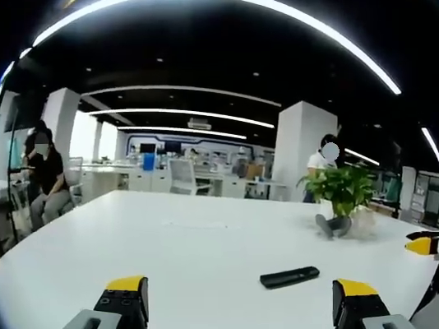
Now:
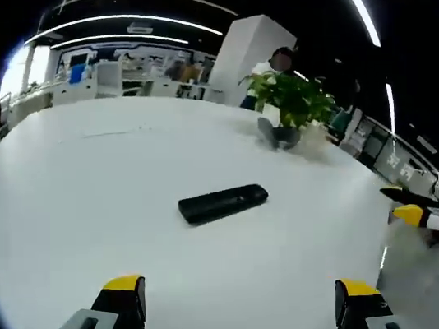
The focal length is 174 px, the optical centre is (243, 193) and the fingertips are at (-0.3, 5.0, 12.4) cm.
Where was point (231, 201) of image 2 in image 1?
[294, 277]
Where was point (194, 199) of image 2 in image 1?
[270, 275]
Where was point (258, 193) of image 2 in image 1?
[312, 272]
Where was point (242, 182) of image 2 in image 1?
[303, 265]
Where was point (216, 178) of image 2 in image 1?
[284, 263]
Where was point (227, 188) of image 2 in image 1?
[292, 269]
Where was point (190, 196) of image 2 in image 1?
[267, 273]
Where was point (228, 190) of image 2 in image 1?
[293, 270]
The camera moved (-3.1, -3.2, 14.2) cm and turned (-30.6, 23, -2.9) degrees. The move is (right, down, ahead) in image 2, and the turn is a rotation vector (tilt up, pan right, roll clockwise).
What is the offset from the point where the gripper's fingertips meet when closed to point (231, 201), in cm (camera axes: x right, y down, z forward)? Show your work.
Same point in image 1: (294, 277)
Lens distortion: too large to triangulate
Depth: about 24.8 cm
Right of the camera = (x - centre x) * depth / focal length = (231 - 243) * 24.8 / 174 = -1.7 cm
Down from the camera = (y - centre y) * depth / focal length = (201 - 193) * 24.8 / 174 = 1.1 cm
Offset = (right, down, depth) - fingertips = (-1.7, 1.1, 24.8) - (-0.3, 5.0, 12.4) = (-1.4, -3.9, 12.4) cm
Between the fingers? no
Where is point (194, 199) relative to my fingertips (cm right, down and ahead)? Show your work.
Same point in image 1: (270, 275)
Lens distortion: too large to triangulate
Depth: about 22.7 cm
Right of the camera: about -6.6 cm
Down from the camera: about 0.8 cm
Offset = (right, down, depth) - fingertips = (-6.6, 0.8, 22.7) - (-0.3, 5.0, 12.4) = (-6.3, -4.2, 10.3) cm
Between the fingers? no
